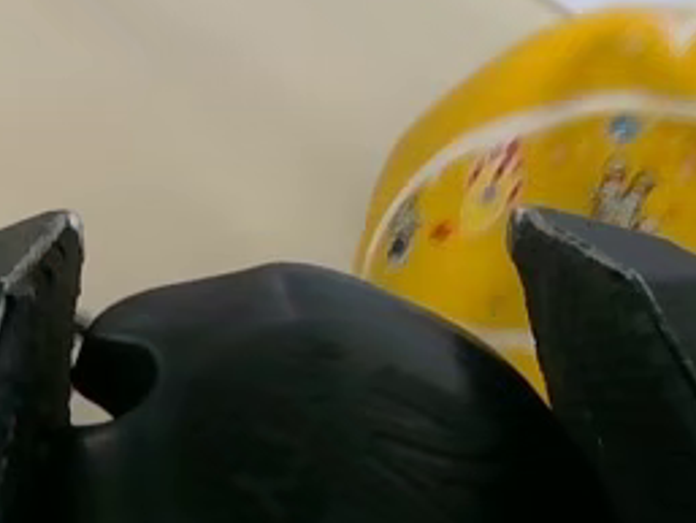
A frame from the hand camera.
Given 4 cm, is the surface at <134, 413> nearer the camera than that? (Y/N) N.
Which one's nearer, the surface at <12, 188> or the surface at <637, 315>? surface at <637, 315>
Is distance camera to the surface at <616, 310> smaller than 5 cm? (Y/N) N.
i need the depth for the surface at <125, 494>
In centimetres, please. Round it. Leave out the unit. 7
